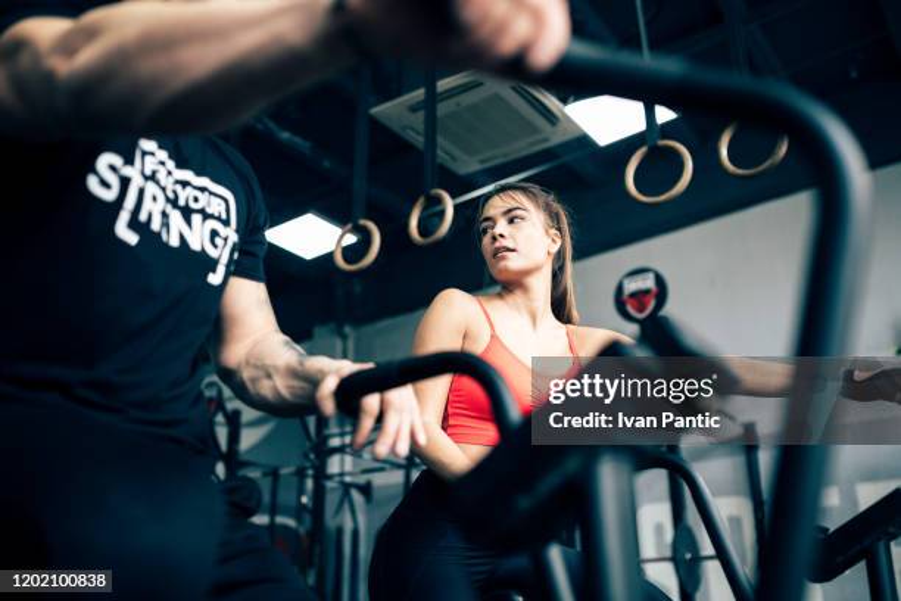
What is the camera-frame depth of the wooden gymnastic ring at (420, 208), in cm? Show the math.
Opposite edges: (431, 189), (431, 243)
Physical size parallel to the image plane ≈ 20.2 cm
Size in pixels = 243 − 189 = 54 px
Focal length ≈ 720 px
Depth = focal length × physical size ÷ size in pixels = 720 × 20.2 ÷ 54 = 269.3 cm
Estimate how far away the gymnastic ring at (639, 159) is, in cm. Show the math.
Opposite edges: (624, 171), (694, 170)
Physical size parallel to the image plane ≈ 23.0 cm
Size in pixels = √((694 − 624)² + (171 − 170)²) = 70 px
Depth = focal length × physical size ÷ size in pixels = 720 × 23.0 ÷ 70 = 236.6 cm
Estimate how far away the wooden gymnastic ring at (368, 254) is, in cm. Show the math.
Opposite edges: (357, 220), (357, 272)
Physical size parallel to the image plane ≈ 20.0 cm
Size in pixels = 272 − 220 = 52 px
Depth = focal length × physical size ÷ size in pixels = 720 × 20.0 ÷ 52 = 276.9 cm
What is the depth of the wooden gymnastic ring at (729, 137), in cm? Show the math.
Opposite edges: (716, 148), (788, 148)
Physical size parallel to the image plane ≈ 22.5 cm
Size in pixels = 788 − 716 = 72 px
Depth = focal length × physical size ÷ size in pixels = 720 × 22.5 ÷ 72 = 225.0 cm
